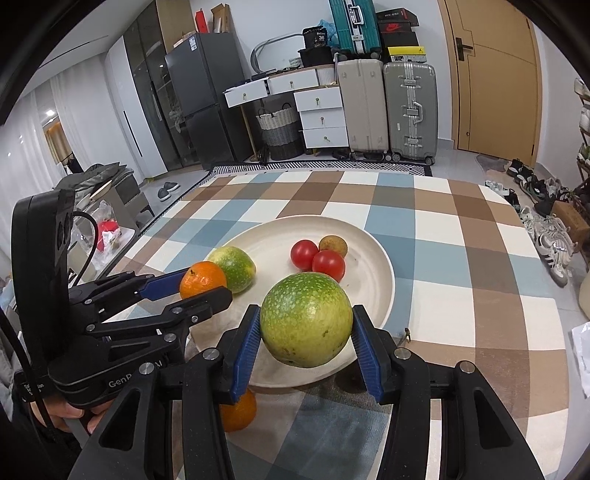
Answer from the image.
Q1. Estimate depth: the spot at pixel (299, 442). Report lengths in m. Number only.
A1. 0.135

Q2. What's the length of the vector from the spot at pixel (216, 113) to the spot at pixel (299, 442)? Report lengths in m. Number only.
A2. 2.472

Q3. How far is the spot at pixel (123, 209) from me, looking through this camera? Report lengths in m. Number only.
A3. 1.162

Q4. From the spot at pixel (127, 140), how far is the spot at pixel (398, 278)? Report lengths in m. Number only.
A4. 4.289

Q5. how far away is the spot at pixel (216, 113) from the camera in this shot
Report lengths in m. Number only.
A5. 1.815

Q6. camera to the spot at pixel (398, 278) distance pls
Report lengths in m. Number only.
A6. 0.238

